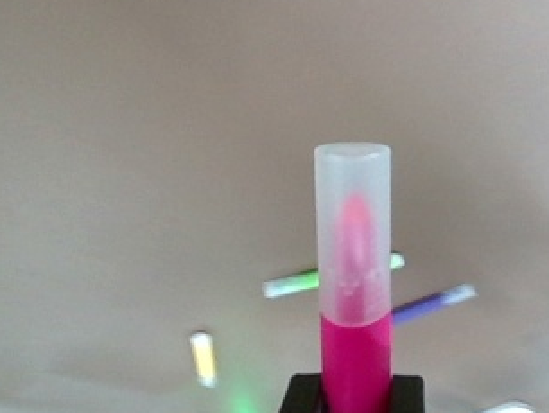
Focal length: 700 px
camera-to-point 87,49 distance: 39.5 cm
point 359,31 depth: 41.4 cm
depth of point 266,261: 64.1 cm
